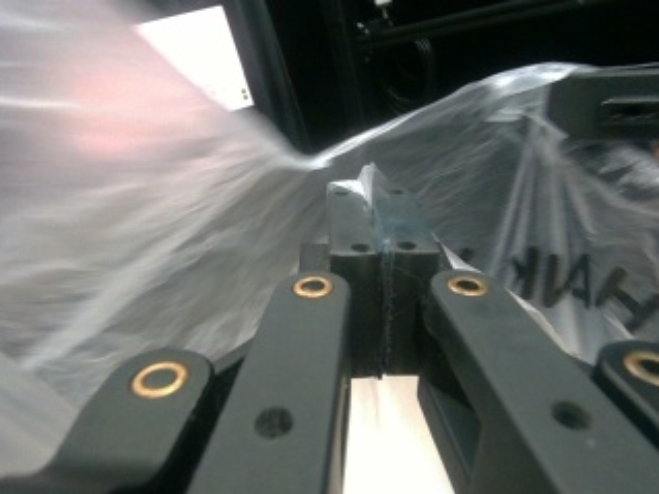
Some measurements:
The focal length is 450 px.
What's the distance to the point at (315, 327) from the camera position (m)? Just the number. 0.07
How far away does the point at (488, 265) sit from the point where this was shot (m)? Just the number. 0.21
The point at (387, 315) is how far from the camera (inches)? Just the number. 4
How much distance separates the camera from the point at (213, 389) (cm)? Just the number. 6
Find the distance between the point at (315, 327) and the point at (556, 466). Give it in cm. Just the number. 4
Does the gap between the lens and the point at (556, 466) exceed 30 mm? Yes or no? yes
